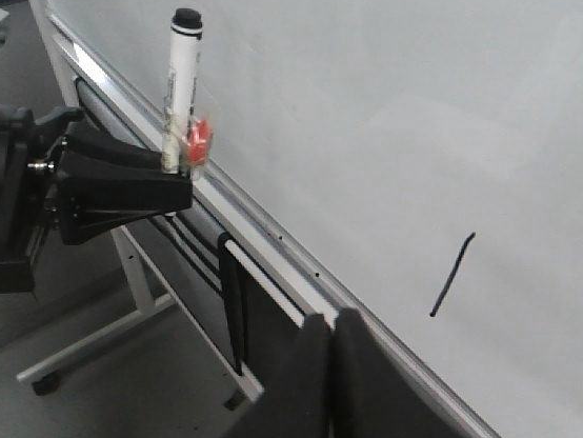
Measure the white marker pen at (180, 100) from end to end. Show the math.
True size ≈ 9.0 cm
Opposite edges: (175, 172), (188, 8)
Size in pixels = √((188 - 175)² + (172 - 8)²) = 165 px
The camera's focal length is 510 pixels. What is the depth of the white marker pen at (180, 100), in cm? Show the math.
Distance = focal length · true size / size in pixels = 510 · 9.0 / 165 = 27.8 cm
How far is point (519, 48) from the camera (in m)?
0.191
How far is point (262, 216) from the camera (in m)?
0.429
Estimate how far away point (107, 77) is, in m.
0.645
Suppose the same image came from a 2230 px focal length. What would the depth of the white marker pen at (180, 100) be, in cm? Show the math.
Distance = focal length · true size / size in pixels = 2230 · 9.0 / 165 = 121.6 cm
